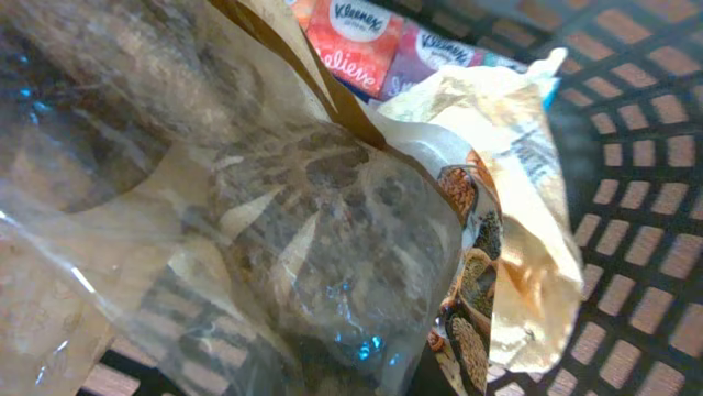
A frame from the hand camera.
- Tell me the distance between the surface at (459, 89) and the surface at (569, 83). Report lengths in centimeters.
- Somewhere around 11.2 cm.
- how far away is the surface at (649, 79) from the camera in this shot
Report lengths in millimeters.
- It's roughly 206 mm from the lens.
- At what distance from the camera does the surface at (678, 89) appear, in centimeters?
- Looks like 20.0 cm.
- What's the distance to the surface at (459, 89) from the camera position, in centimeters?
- The depth is 18.7 cm.
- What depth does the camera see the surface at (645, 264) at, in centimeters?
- I'd say 21.3 cm.
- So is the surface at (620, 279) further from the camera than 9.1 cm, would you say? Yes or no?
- yes
